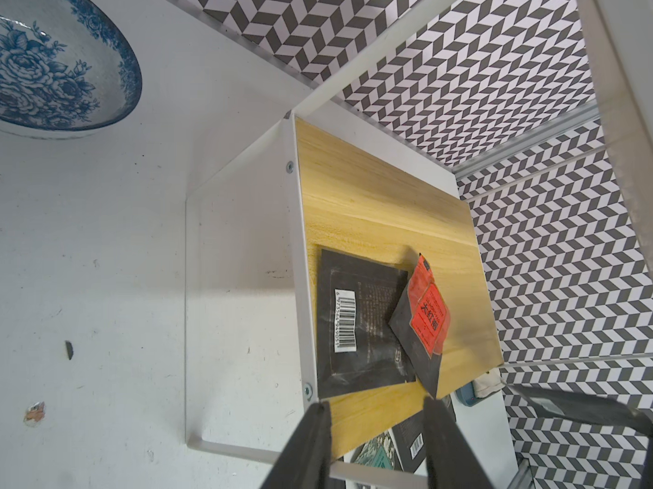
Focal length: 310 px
<question>I want to point straight at the blue-and-white patterned bowl at [3, 38]. In my camera view, up or down?</question>
<answer>up</answer>
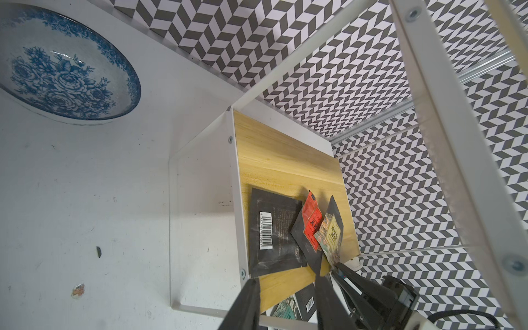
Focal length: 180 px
<question>I want to point straight at the blue-and-white patterned bowl at [65, 71]. In my camera view, up or down?</question>
<answer>up</answer>
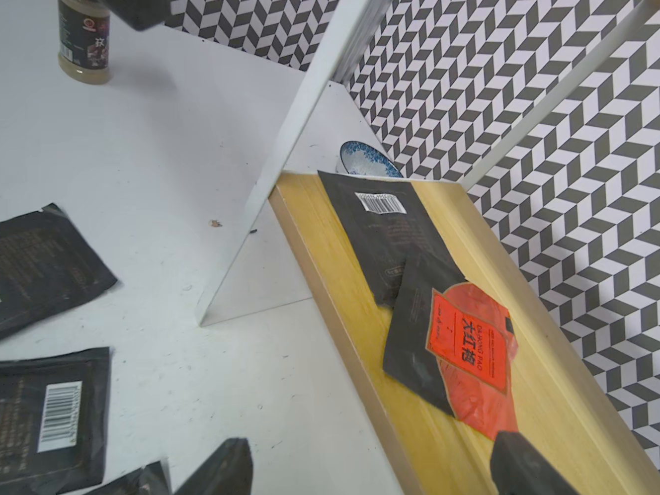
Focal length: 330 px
<question>I want to point straight at the small jar at [83, 15]. In my camera view, up or down?</question>
<answer>up</answer>
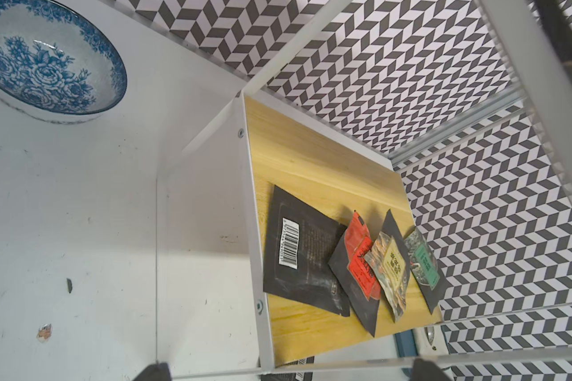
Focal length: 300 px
<question>I want to point straight at the blue-and-white patterned bowl at [46, 61]. In my camera view, up or down?</question>
<answer>up</answer>
